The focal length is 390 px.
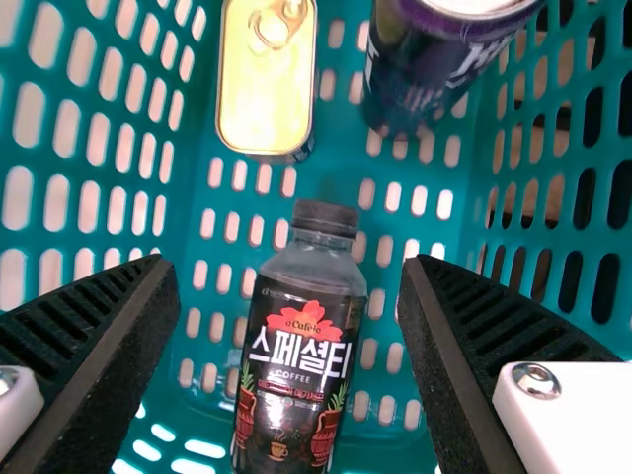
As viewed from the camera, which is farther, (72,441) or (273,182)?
(273,182)

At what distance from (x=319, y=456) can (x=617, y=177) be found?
0.632ft

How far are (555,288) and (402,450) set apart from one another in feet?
0.53

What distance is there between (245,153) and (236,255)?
0.08 meters

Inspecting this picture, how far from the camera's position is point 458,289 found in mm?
102

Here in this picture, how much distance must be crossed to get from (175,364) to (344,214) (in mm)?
169

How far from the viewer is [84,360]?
0.07 m

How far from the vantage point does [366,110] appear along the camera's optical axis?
241 millimetres

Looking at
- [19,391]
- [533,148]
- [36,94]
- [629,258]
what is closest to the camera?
[19,391]

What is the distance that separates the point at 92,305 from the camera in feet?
0.30

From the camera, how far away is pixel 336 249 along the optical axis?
221 millimetres

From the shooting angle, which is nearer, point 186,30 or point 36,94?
point 36,94

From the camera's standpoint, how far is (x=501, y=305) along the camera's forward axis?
9.3 centimetres

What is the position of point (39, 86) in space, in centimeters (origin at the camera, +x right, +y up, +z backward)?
(-11.3, 5.9, -15.6)

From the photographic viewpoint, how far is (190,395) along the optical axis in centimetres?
27.7

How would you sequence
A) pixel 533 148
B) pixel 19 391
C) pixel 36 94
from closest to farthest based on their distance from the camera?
1. pixel 19 391
2. pixel 36 94
3. pixel 533 148

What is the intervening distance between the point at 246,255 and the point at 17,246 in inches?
5.52

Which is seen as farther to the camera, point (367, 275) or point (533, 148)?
point (367, 275)

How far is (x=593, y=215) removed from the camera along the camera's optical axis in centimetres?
14.7

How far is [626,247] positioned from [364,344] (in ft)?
0.56

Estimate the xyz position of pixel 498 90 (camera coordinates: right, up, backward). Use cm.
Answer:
(11.4, 8.8, -24.0)

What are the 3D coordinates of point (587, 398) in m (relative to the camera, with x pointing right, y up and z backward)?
(0.043, -0.027, -0.061)

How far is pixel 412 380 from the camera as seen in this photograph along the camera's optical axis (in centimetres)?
26.6
